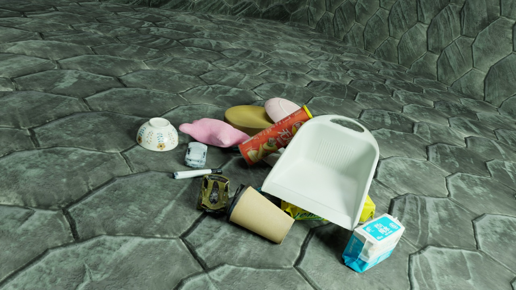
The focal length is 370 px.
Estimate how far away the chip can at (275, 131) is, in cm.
100.8
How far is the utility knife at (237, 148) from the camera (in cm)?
108.0
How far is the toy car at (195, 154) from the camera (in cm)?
99.1
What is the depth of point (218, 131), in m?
1.038
